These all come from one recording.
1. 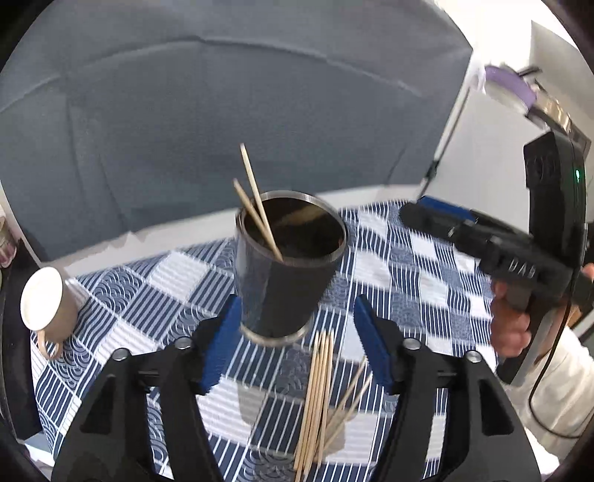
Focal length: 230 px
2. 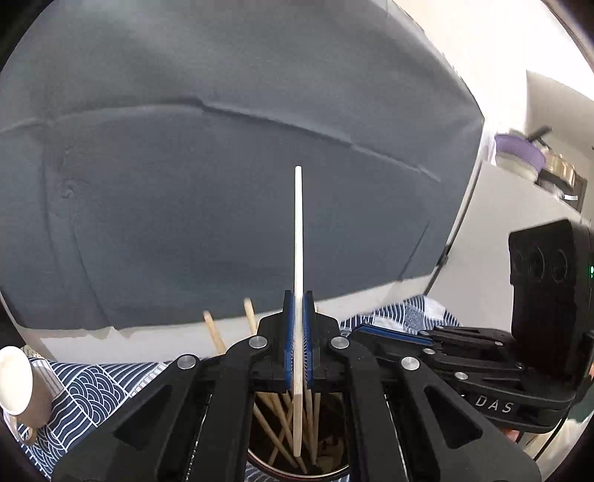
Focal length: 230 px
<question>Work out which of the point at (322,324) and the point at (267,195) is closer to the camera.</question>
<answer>The point at (322,324)</answer>
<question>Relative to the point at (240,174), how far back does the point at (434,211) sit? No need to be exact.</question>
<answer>About 284mm</answer>
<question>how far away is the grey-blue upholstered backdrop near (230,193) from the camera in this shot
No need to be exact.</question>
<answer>About 256mm</answer>
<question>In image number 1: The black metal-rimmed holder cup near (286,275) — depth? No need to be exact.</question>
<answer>About 179mm</answer>
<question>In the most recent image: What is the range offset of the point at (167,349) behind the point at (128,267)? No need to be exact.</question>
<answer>About 63mm</answer>
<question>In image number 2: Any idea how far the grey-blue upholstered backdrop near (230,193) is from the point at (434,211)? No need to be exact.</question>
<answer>About 531mm</answer>
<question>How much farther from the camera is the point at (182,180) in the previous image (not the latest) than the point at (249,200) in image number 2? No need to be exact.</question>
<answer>65mm</answer>
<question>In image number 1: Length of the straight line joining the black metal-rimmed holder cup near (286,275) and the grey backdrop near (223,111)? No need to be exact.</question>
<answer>About 266mm</answer>
